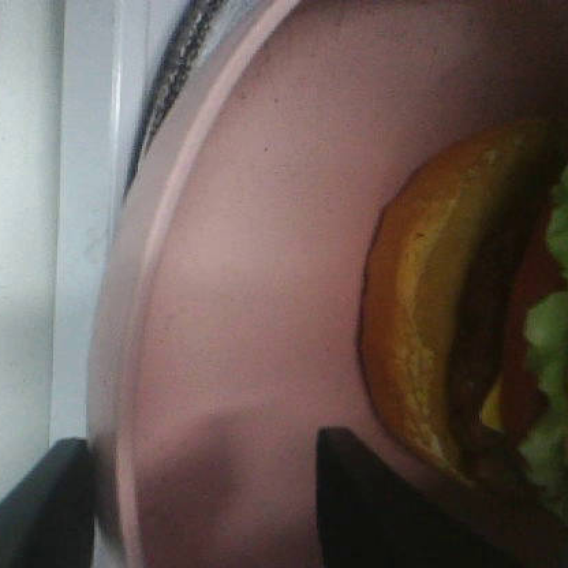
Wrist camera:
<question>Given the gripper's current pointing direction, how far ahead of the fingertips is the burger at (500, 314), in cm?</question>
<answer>4.8</answer>
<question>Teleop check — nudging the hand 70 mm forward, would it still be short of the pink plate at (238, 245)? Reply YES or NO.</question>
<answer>NO</answer>
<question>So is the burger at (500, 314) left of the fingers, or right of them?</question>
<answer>right</answer>
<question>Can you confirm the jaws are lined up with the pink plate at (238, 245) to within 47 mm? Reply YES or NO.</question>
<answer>YES</answer>
